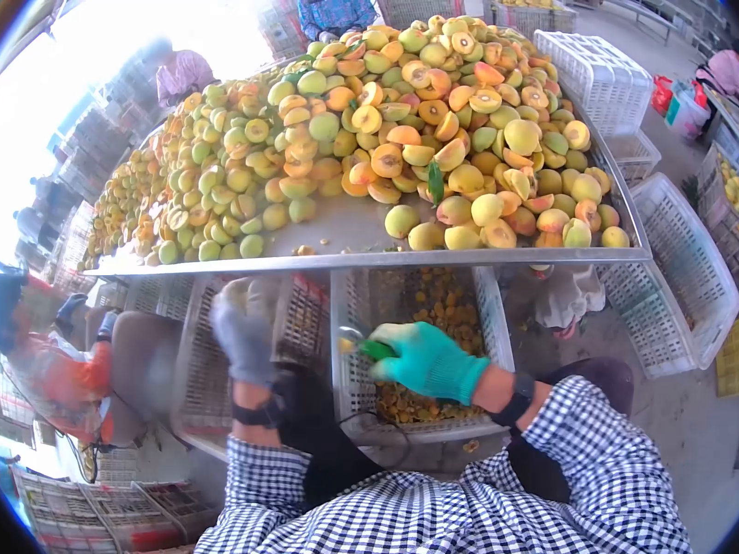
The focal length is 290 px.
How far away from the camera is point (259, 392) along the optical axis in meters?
0.30

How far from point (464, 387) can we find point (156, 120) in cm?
452.6

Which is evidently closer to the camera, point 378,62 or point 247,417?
point 247,417

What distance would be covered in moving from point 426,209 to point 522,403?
0.39 m

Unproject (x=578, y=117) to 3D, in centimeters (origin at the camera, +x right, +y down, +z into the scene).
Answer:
(49.0, -37.7, 45.5)

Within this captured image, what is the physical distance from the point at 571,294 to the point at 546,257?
28.0cm

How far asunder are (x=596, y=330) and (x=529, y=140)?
2.119 ft

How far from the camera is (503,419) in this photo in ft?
0.82

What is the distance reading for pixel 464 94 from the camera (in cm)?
45.5

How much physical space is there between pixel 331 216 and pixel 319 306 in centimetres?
32.5

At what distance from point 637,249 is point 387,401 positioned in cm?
70.2

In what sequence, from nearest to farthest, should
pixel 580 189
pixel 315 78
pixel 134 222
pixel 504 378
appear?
pixel 504 378
pixel 580 189
pixel 315 78
pixel 134 222

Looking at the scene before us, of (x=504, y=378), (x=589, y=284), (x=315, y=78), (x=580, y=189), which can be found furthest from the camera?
(x=589, y=284)

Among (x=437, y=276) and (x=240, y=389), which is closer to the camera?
(x=240, y=389)

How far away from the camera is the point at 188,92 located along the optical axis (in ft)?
4.11

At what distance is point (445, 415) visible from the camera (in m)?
0.69

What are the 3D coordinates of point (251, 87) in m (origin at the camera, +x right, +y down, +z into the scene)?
(-0.342, -0.536, 0.625)

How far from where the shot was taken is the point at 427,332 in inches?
11.47

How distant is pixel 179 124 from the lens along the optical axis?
72.0cm

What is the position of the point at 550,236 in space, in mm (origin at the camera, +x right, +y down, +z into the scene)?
(293, -65, 390)

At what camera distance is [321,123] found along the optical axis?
0.51 metres

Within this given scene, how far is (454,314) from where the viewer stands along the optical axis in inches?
31.03

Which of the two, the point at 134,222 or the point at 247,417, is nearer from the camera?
the point at 247,417
